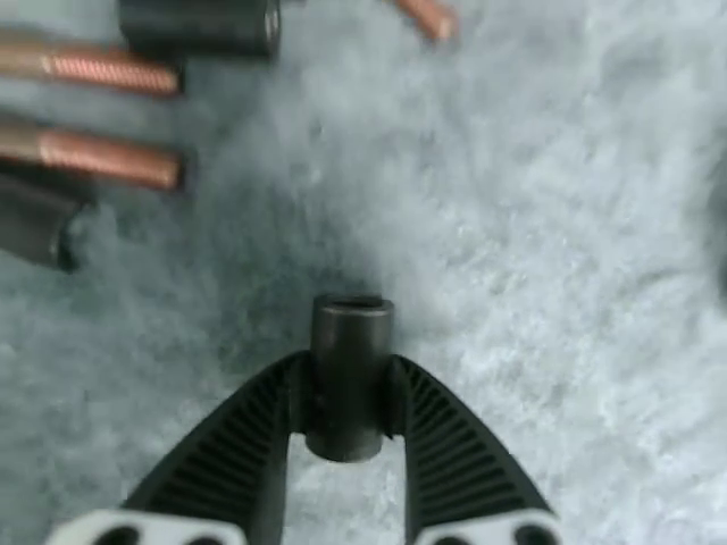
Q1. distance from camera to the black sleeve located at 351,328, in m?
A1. 0.108 meters.

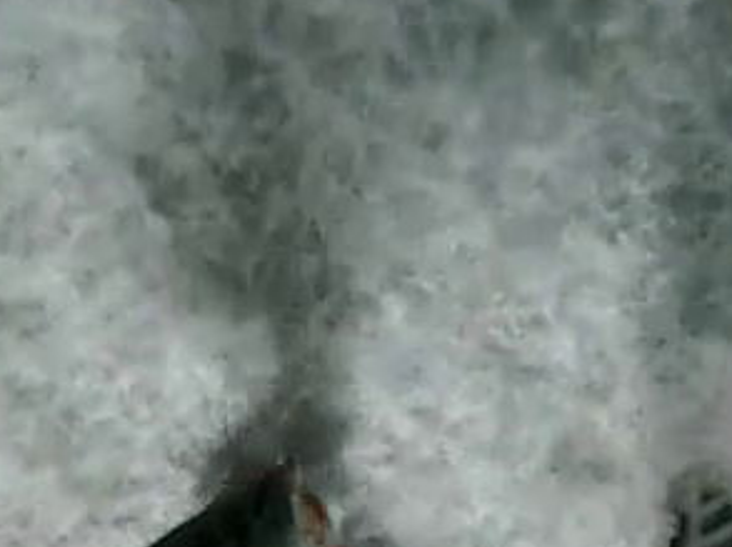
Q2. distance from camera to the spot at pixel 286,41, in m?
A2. 0.115 meters.

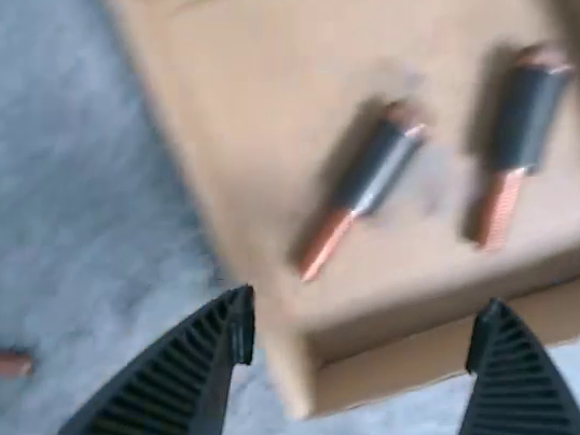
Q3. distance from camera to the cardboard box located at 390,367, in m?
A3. 0.158 meters.

